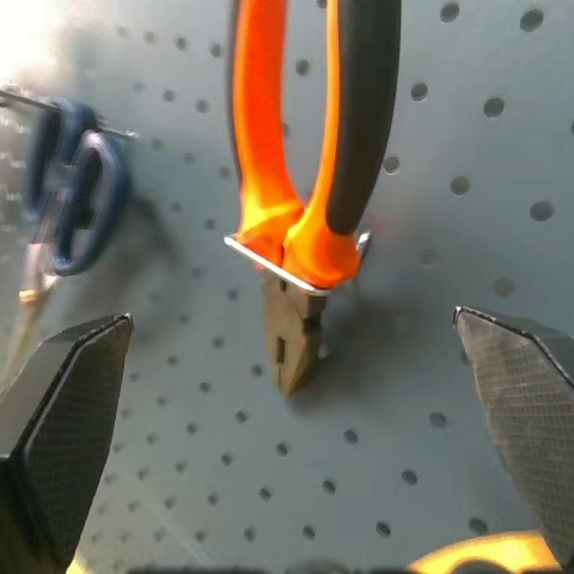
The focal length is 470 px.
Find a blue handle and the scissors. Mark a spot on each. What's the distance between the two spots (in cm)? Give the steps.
Blue handle: at (98, 170), depth ~ 23.0 cm
Scissors: at (80, 184), depth ~ 22.9 cm
Gap across the image ~ 1.1 cm
Depth gap = 23.0 - 22.9 = 0.1 cm
Total distance = sqrt(gap across the image**2 + depth gap**2) = sqrt(1.1**2 + 0.1**2) = 1.1 cm
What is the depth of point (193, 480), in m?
0.232
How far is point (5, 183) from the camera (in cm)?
33.8
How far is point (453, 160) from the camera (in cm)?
14.5
